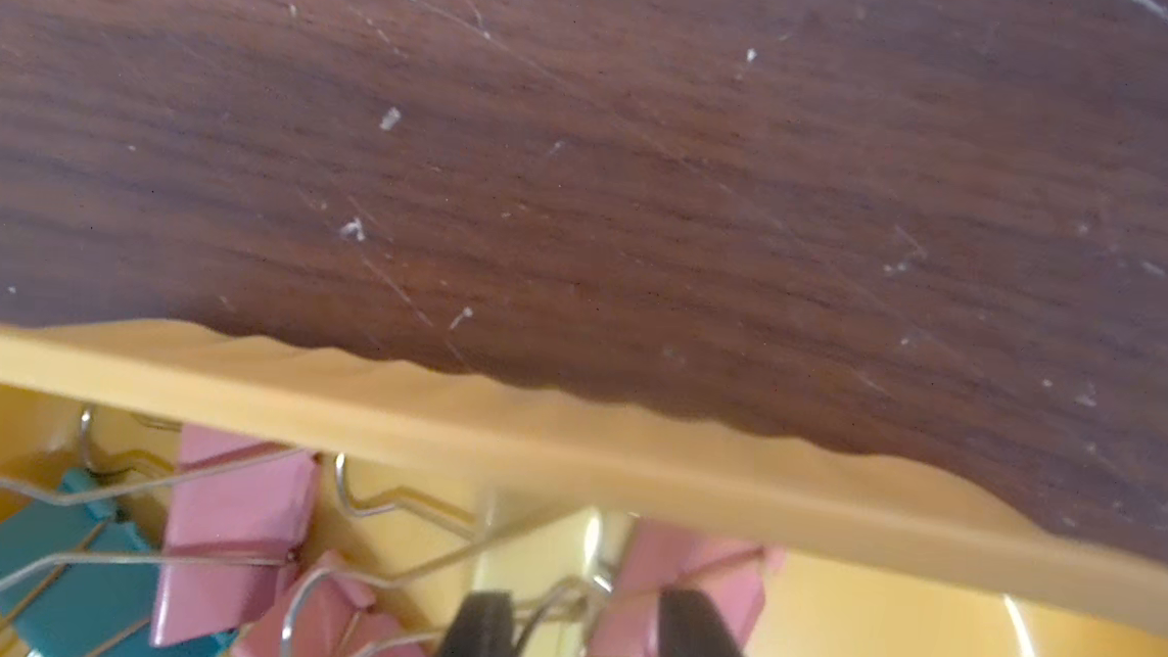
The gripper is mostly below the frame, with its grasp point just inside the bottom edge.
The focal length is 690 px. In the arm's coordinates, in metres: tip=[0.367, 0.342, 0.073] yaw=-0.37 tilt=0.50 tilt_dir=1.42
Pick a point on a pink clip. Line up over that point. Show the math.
Pink clip: at (628, 654)
Spot straight below the gripper: (583, 510)
Offset right in the picture ≈ 0.010 m
Offset up in the picture ≈ -0.022 m
Picture right, in the arm's axes = (cos(yaw), sin(yaw)) = (cos(-0.37), sin(-0.37)) = (0.932, -0.362)
Picture up, in the arm's axes = (-sin(yaw), cos(yaw)) = (0.362, 0.932)
Move = offset right · picture right + offset up · picture up = 0.010 · (0.932, -0.362) + (-0.022) · (0.362, 0.932) = (0.001, -0.024) m
New position = tip + move = (0.367, 0.342) + (0.001, -0.024) = (0.368, 0.318) m
Length of the move = √(0.001² + (-0.024)²) = 0.024 m
Already lined up (within 0.02 m)? 0.024 ≥ 0.02, so no
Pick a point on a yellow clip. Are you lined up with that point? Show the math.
Yellow clip: at (552, 559)
Spot straight below the gripper: (583, 510)
Offset right in the picture ≈ -0.007 m
Offset up in the picture ≈ -0.010 m
Picture right, in the arm's axes = (cos(yaw), sin(yaw)) = (cos(-0.37), sin(-0.37)) = (0.932, -0.362)
Picture up, in the arm's axes = (-sin(yaw), cos(yaw)) = (0.362, 0.932)
Move = offset right · picture right + offset up · picture up = -0.007 · (0.932, -0.362) + (-0.010) · (0.362, 0.932) = (-0.010, -0.007) m
New position = tip + move = (0.367, 0.342) + (-0.010, -0.007) = (0.357, 0.335) m
Length of the move = √((-0.010)² + (-0.007)²) = 0.012 m
Lined up (within 0.02 m)? 0.012 < 0.02, so yes
